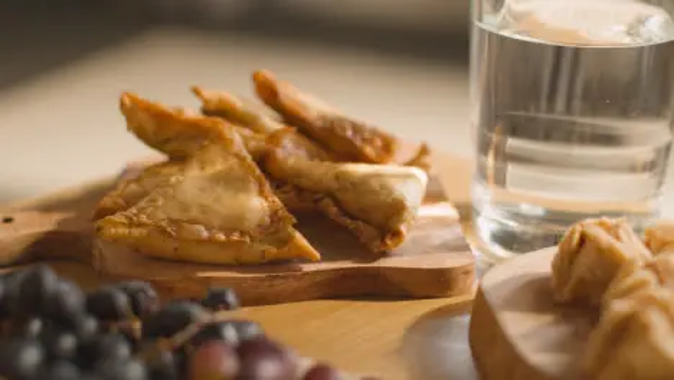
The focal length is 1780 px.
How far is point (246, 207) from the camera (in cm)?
68.3
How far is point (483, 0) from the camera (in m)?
0.738
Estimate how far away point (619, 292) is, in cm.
60.3
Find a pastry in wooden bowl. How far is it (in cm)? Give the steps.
Pixel: (212, 213)
Edges: (97, 222), (287, 213)
Size in the image = √((287 − 97)² + (222 − 213)²) = 190 px
True size ≈ 7.3 cm
Depth = focal length × true size ÷ size in the image = 1780 × 7.3 ÷ 190 = 68.4 cm
